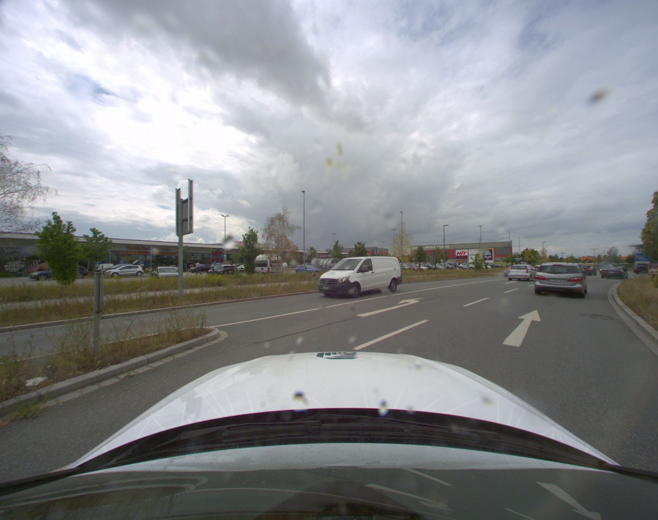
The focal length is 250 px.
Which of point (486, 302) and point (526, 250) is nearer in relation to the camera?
point (486, 302)

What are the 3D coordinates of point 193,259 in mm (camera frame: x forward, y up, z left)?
(61556, -109, 34962)

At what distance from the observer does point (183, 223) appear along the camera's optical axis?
33.3 feet

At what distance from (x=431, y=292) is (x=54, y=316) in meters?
14.0

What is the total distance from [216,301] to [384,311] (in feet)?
20.7

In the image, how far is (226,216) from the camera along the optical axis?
45.8m

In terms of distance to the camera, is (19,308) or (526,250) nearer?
(19,308)

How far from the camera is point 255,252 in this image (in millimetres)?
24760

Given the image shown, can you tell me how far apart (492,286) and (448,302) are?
8.54 metres

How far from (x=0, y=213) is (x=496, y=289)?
23.8 m

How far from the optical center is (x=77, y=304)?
814 centimetres

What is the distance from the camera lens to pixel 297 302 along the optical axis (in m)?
9.48

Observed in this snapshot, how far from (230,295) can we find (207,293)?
94 centimetres

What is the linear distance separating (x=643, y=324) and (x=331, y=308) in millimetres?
7542

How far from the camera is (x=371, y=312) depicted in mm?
7343

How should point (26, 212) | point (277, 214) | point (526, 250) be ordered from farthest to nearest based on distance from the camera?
1. point (526, 250)
2. point (277, 214)
3. point (26, 212)

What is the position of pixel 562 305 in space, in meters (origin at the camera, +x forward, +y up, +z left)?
(8.64, -1.64, -8.03)

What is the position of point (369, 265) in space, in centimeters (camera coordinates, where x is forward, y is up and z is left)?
(1237, -33, -183)

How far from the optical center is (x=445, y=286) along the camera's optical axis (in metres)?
15.4

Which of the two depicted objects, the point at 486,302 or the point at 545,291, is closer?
the point at 486,302

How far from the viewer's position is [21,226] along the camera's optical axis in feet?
38.7

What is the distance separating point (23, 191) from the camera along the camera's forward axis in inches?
447

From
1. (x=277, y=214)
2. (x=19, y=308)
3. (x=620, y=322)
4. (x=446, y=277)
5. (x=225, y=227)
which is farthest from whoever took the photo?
(x=225, y=227)
